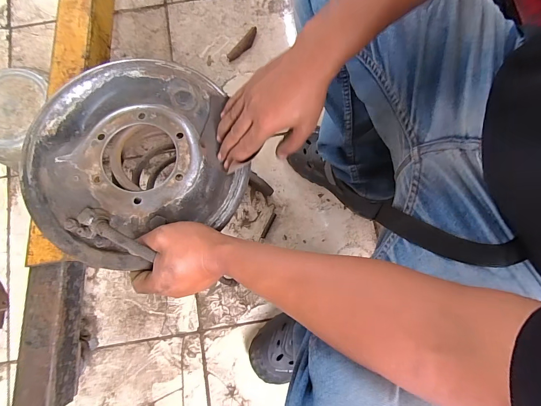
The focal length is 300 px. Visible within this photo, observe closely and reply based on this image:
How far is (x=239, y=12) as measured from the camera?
0.77 m

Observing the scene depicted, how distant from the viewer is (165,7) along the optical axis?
30.48 inches

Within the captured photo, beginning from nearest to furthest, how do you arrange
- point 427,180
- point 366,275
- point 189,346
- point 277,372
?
point 366,275 < point 427,180 < point 277,372 < point 189,346

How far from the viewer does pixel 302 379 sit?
0.27 m

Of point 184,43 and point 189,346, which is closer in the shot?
point 189,346

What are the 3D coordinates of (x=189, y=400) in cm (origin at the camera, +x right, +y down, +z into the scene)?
(-16.2, 39.3, 60.5)

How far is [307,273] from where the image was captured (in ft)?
0.85

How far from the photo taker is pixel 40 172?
0.36 meters

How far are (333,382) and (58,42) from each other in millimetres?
703

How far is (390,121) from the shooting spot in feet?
1.25

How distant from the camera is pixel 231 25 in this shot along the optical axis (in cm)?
76.6

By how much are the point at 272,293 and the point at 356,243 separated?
1.408 feet

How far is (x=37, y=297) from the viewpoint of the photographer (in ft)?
1.59

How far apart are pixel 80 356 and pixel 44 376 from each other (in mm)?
74

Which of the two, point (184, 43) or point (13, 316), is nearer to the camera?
point (13, 316)

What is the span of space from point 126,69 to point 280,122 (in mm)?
233

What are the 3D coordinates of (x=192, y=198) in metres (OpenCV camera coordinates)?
(-0.099, -0.005, 0.385)

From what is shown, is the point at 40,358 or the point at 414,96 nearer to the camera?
the point at 414,96

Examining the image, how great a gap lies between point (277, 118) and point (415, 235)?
189mm

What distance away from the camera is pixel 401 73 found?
35.2 centimetres

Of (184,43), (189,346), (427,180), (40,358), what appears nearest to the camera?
(427,180)

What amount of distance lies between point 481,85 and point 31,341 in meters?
0.70

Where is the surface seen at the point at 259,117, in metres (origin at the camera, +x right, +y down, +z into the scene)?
(-0.012, -0.092, 0.325)
